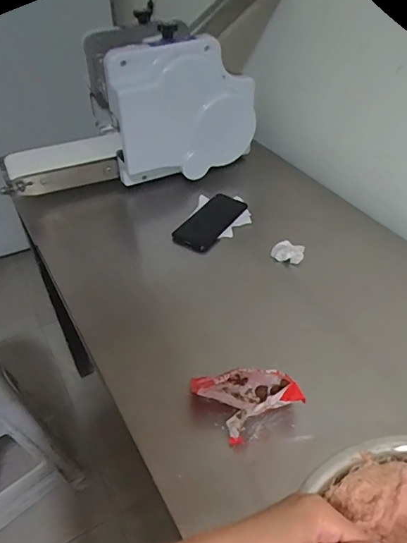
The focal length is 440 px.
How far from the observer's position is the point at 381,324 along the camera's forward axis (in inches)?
30.06

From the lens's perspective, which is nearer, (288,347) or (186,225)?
(288,347)

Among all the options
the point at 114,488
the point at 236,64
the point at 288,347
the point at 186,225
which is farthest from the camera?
the point at 114,488

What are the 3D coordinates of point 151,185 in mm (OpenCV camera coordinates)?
(-115, -190, 956)

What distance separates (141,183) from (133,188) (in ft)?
0.071

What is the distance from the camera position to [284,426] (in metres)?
0.567

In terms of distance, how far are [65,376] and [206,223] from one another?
96.9 cm

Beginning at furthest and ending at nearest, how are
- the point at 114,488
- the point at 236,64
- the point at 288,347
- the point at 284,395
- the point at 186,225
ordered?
the point at 114,488
the point at 236,64
the point at 186,225
the point at 288,347
the point at 284,395

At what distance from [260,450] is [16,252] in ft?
5.268

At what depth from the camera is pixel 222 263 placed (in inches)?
31.00

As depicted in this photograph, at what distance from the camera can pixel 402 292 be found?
2.685 feet

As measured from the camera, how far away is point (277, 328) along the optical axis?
2.343 feet

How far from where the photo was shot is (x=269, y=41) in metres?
0.942

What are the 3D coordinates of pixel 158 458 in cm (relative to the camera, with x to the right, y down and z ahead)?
(-5.8, 23.9, 55.3)

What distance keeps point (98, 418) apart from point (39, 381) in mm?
267

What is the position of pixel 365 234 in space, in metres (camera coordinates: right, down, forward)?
(0.328, -0.075, 0.887)

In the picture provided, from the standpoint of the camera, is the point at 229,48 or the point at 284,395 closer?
the point at 284,395

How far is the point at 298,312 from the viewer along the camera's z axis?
74.0cm

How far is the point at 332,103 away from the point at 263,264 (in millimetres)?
448

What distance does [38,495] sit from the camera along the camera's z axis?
1.114 metres

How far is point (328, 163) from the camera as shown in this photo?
1022 mm

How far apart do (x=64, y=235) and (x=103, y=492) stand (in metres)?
0.759

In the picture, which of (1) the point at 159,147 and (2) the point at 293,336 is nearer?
(2) the point at 293,336
